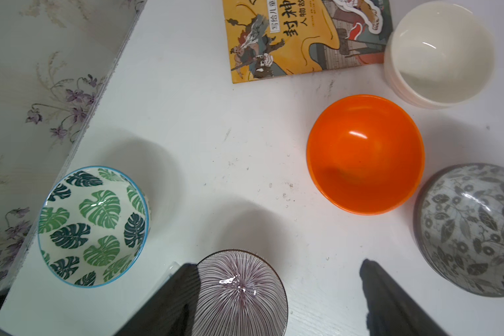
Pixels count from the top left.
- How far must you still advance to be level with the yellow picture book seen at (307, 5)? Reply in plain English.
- Along where the gripper points, the separation between its tips and the yellow picture book seen at (307, 5) is 297 millimetres.
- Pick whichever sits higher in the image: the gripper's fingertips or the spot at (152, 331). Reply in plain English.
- The gripper's fingertips are higher in the image.
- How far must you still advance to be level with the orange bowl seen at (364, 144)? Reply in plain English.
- Along where the gripper points, the separation between its tips and the orange bowl seen at (364, 144) is 180 millimetres.
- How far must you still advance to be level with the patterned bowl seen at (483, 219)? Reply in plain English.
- Along where the gripper points, the separation between its tips and the patterned bowl seen at (483, 219) is 128 millimetres.
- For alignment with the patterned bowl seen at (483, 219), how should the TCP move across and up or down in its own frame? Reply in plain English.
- The alignment correction needed for the patterned bowl seen at (483, 219) in the end effector's frame is 231 millimetres right and 95 millimetres down.
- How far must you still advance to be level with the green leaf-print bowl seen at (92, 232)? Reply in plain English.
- Along where the gripper points, the separation between its tips and the green leaf-print bowl seen at (92, 232) is 141 millimetres.
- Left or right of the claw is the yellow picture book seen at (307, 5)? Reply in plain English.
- For alignment with the yellow picture book seen at (307, 5), the direction of travel is right.
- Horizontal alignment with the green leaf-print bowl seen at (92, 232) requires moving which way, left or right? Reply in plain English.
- The side of the gripper that the green leaf-print bowl seen at (92, 232) is on is the left.
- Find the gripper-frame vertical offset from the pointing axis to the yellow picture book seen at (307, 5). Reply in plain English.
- The up/down offset of the yellow picture book seen at (307, 5) from the tool axis, in the gripper frame, is 114 millimetres up.
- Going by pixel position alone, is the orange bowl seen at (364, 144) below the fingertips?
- No.
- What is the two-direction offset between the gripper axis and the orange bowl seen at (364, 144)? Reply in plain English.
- The alignment correction needed for the orange bowl seen at (364, 144) in the gripper frame is 102 millimetres right and 32 millimetres down.
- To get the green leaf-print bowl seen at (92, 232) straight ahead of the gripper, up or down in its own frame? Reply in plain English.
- In the end effector's frame, pointing straight at the green leaf-print bowl seen at (92, 232) requires the gripper to move down.
